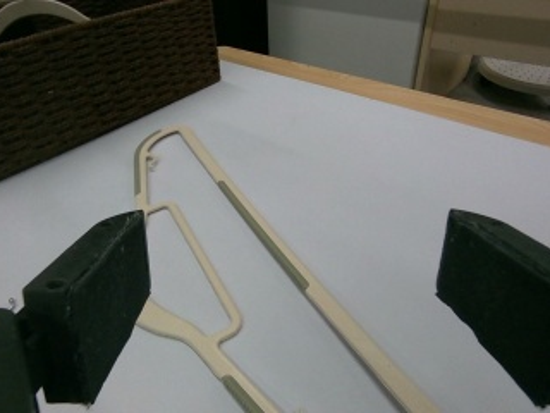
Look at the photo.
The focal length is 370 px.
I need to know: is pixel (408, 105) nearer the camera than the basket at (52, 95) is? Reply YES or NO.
NO.
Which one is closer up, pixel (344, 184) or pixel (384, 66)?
Pixel (344, 184).
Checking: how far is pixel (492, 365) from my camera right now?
211 mm.
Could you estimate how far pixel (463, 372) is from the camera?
209 mm.
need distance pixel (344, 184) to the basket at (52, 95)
319 mm.
